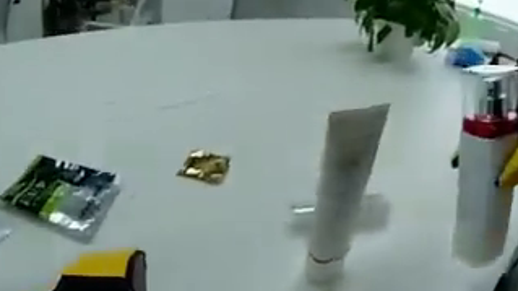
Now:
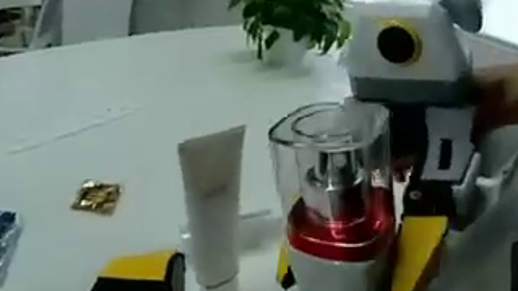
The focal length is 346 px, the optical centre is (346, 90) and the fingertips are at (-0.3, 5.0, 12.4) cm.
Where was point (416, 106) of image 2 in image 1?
out of view
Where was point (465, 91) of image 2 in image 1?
out of view
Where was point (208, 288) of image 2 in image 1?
[318, 262]
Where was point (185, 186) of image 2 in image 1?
[326, 154]
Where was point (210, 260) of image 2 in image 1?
[332, 234]
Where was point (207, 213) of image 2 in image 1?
[340, 186]
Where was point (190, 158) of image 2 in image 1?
[336, 128]
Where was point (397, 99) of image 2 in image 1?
out of view
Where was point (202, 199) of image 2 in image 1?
[340, 169]
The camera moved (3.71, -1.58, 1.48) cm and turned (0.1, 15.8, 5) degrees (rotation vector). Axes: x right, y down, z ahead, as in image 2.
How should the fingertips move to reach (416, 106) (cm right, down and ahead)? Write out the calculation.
Same point in image 1: out of view, so can't triangulate
Depth ≈ 21.3 cm
Right of the camera = (x − centre x) × depth / focal length = (416 − 346) × 21.3 / 346 = 4.3 cm
Down from the camera = (y − centre y) × depth / focal length = (106 − 90) × 21.3 / 346 = 1.0 cm
From the fingertips = (right, down, depth) − fingertips = (4.3, 1.0, 21.3) − (-0.3, 5.0, 12.4) = (4.6, -4.0, 8.9) cm
Between the fingers? no
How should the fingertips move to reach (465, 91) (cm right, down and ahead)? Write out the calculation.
Same point in image 1: out of view, so can't triangulate
Depth ≈ 20.0 cm
Right of the camera ≈ 7.2 cm
Down from the camera ≈ 0.1 cm
From the fingertips = (right, down, depth) − fingertips = (7.2, 0.1, 20.0) − (-0.3, 5.0, 12.4) = (7.5, -4.9, 7.6) cm
Between the fingers? no
